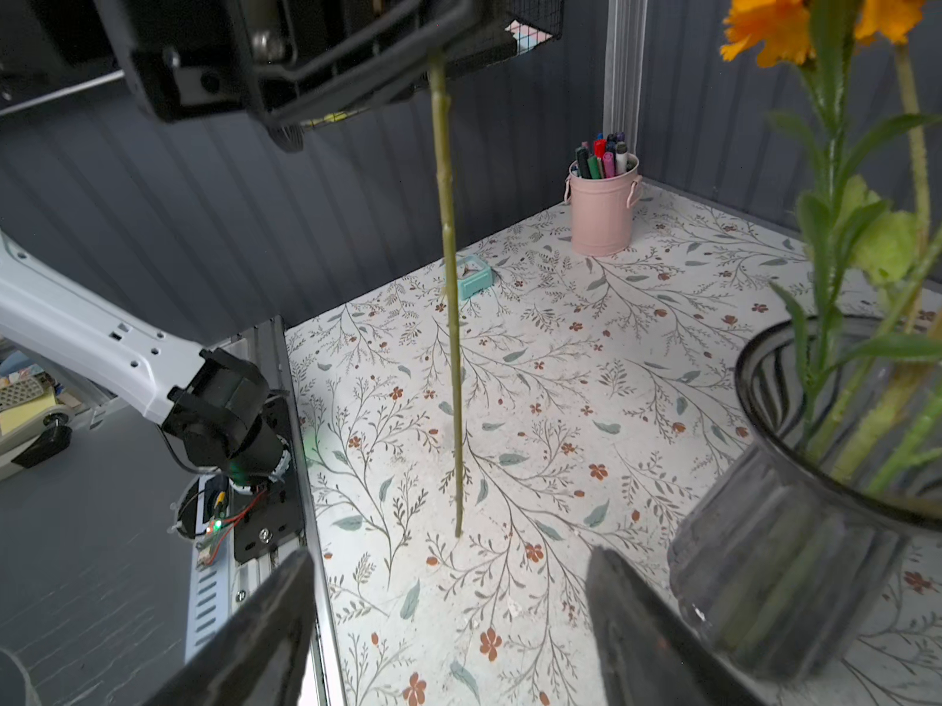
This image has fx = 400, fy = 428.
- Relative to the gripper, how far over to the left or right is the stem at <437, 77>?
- 0.7 centimeters left.
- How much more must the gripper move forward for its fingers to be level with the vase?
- 7.5 centimeters.
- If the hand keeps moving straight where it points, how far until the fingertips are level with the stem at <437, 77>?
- 7.5 centimeters.
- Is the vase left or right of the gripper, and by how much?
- 16.5 centimeters right.
